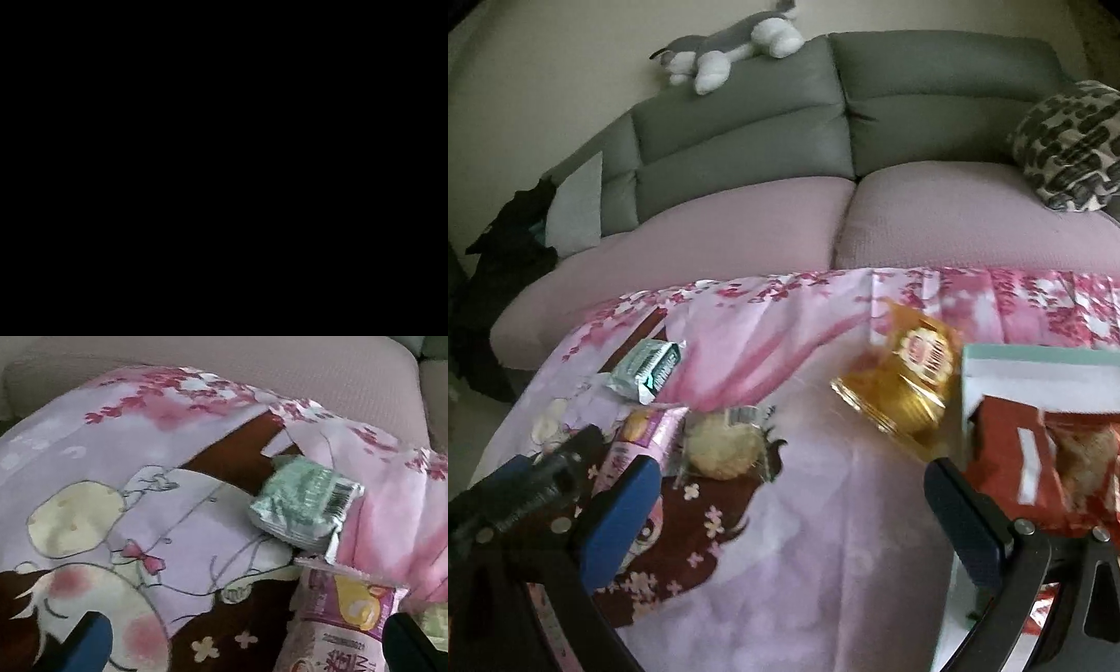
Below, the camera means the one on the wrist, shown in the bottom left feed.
The real width of the green-and-white packet located at (302, 504) is roughly 5.1 cm.
The distance of the green-and-white packet located at (302, 504) from the cartoon-print cloth located at (78, 500) is about 14.2 cm.
The distance from the camera to the green-and-white packet located at (302, 504) is 18.9 cm.
